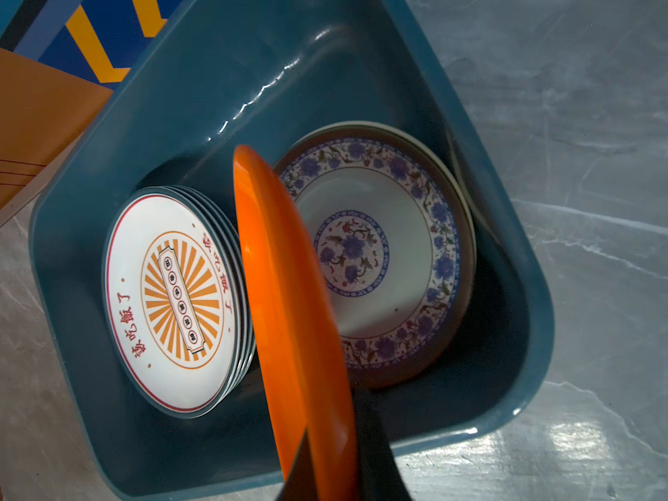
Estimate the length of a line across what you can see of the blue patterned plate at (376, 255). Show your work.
Real size ≈ 14.0 cm
Edge pixels: (347, 125), (432, 361)
Apparent size = √((432 − 347)² + (361 − 125)²) = 251 px
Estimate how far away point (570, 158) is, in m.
0.15
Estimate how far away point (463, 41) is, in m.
0.17
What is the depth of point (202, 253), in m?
0.23
